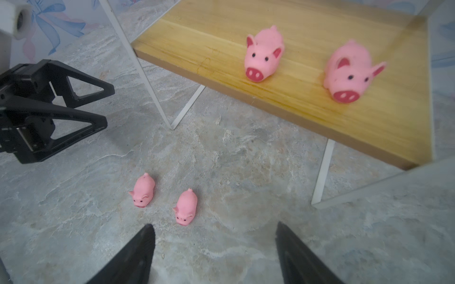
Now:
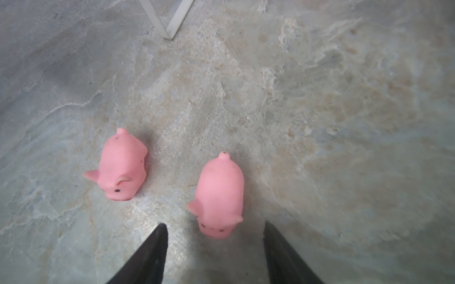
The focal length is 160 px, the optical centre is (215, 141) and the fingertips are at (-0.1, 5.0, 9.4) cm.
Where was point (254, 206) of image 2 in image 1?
[201, 214]
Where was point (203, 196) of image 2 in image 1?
[179, 205]
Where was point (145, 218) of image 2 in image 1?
[149, 217]
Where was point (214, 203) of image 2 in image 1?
[183, 208]
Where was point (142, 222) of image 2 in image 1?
[147, 219]
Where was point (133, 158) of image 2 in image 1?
[150, 187]
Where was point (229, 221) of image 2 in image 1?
[188, 215]
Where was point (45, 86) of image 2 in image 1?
[100, 142]
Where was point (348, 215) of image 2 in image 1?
[238, 220]
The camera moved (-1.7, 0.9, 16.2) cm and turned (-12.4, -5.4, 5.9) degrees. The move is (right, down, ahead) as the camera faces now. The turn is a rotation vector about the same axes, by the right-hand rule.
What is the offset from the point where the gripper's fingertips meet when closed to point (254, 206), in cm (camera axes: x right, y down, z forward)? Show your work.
Same point in image 1: (201, 214)
Lens distortion: small
Corrected for the turn = (201, 214) rotated by (12.4, 5.4, -5.9) degrees = (222, 176)
Disparity in x = 222 - 254 = -32 px
Pixels from centre = 222 - 215 = 7 px
Depth = (focal length * move right - pixels from centre * move ahead) / disparity = (160 * (-1.7) - 7 * 16.2) / (-32) = (-272 - 113.4) / (-32) = -385.4 / (-32) = 12.0 cm
Right of the camera ≈ 3.0 cm
Down from the camera ≈ 4.6 cm
Offset = (right, down, depth) - fingertips = (3.0, 4.6, 12.0) - (-0.1, 5.0, 9.4) = (3.1, -0.4, 2.6) cm
Between the fingers? no
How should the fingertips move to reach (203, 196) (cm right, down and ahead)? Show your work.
Same point in image 1: (179, 205)
Lens distortion: small, but non-square pixels can throw off triangulation
Estimated depth ≈ 9.6 cm
Right of the camera ≈ -0.7 cm
Down from the camera ≈ 3.1 cm
Offset = (right, down, depth) - fingertips = (-0.7, 3.1, 9.6) - (-0.1, 5.0, 9.4) = (-0.6, -1.9, 0.2) cm
Between the fingers? maybe
